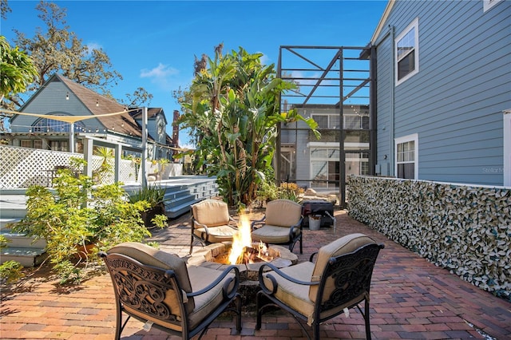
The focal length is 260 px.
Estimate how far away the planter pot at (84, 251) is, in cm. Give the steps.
Edges: (76, 246), (95, 246)
True size: about 30.8 cm
Apparent size = 95 - 76 = 19 px
Depth = focal length * true size / apparent size = 260 * 30.8 / 19 = 421.5 cm
